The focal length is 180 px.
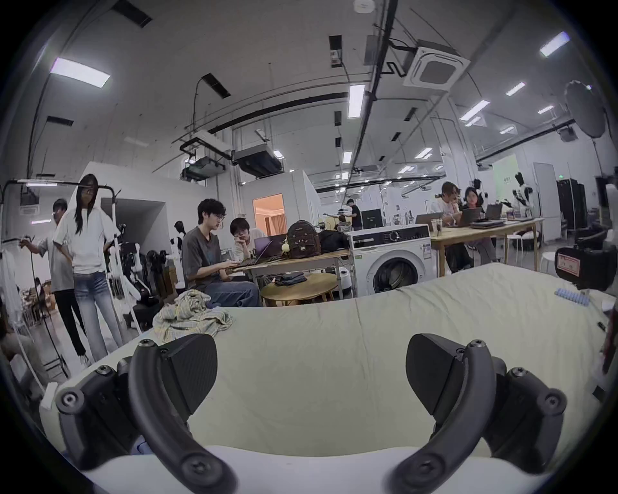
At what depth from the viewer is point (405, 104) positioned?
470.4cm

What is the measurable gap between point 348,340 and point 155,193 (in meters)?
5.160

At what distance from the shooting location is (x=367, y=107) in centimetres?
333.5

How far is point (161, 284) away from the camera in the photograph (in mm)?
3418

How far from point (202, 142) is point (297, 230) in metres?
4.131

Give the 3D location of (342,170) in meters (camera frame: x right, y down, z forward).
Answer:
(1.445, -3.356, 7.504)

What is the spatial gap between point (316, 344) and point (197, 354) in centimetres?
50.4

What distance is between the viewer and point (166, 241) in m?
3.741

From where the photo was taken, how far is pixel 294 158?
718.2 cm

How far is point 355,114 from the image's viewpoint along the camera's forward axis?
3363 millimetres

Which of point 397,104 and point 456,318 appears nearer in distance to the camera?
point 456,318

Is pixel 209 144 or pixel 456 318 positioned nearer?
pixel 456 318

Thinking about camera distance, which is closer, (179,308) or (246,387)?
(246,387)

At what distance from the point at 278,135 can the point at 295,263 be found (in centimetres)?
647.9

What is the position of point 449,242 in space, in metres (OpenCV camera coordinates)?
(1.021, -0.033, 1.088)

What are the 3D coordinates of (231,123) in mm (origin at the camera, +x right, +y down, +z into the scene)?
(-1755, -2782, 3279)

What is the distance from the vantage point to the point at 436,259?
119.3 cm

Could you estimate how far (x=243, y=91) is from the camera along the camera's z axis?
3.223 m

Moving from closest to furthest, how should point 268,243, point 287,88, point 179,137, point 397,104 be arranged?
point 268,243 < point 287,88 < point 179,137 < point 397,104

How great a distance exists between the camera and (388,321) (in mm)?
560

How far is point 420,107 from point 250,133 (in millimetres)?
6480

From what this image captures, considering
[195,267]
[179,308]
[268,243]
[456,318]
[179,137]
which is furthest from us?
[179,137]

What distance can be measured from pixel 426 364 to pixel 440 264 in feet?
4.763
